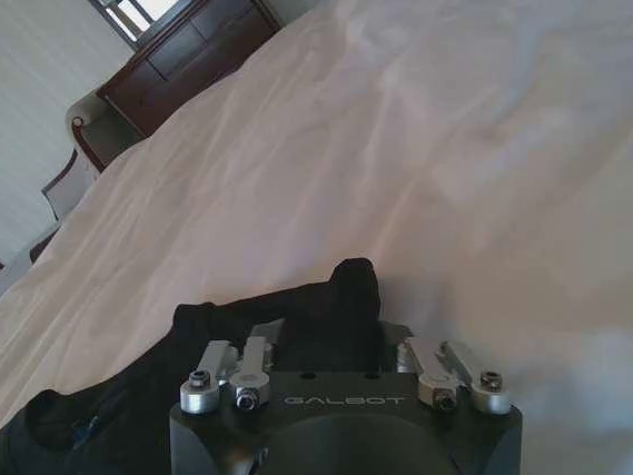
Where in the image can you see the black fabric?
[124,431]

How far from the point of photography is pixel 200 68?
8.712ft

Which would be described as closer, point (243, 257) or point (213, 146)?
point (243, 257)

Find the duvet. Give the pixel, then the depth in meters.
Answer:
(457,130), 0.288 meters

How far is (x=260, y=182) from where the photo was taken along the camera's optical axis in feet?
1.371

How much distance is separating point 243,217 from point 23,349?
37.5cm

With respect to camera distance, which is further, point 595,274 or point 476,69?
point 476,69

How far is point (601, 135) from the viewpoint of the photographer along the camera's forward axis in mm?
208

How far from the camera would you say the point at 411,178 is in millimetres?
293

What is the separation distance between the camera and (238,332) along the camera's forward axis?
272mm

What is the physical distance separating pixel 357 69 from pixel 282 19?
9.313 ft

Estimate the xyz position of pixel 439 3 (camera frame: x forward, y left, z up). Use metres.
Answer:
(0.458, -0.130, 0.247)

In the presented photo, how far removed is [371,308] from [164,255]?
313mm

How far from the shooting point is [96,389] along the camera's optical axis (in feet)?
1.071

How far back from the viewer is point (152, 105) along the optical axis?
9.054 feet

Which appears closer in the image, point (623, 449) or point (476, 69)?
point (623, 449)

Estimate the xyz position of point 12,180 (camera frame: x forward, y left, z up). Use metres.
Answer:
(3.473, 2.480, 0.463)

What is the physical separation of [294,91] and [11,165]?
3716mm

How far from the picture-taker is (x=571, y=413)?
5.48 inches
